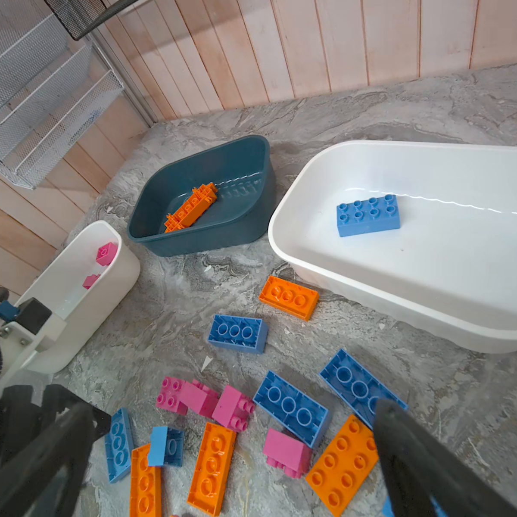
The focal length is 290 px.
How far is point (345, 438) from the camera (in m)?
0.236
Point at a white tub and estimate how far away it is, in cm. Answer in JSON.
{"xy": [490, 268], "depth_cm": 26.1}
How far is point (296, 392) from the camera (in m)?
0.270
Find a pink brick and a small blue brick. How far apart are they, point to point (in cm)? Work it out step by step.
Pink brick: at (234, 408), depth ≈ 27.3 cm
Small blue brick: at (349, 379), depth ≈ 24.9 cm
Difference in the image plane ≈ 10.5 cm
Depth difference = 27.3 - 24.9 = 2.4 cm
Total distance = √(difference in the image plane² + depth difference²) = √(10.5² + 2.4²) = 10.8 cm
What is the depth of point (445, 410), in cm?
22.7
